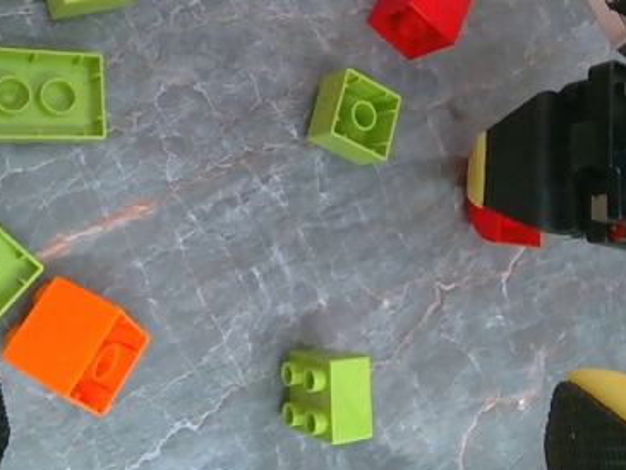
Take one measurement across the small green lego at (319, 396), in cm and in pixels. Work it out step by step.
Physical size ≈ 3.6 cm
Edges: (286, 398), (372, 395)
Size in the image = √((372 − 286)² + (398 − 395)²) = 86 px
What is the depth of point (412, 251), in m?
0.327
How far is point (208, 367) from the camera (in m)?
0.265
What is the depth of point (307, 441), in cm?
28.3
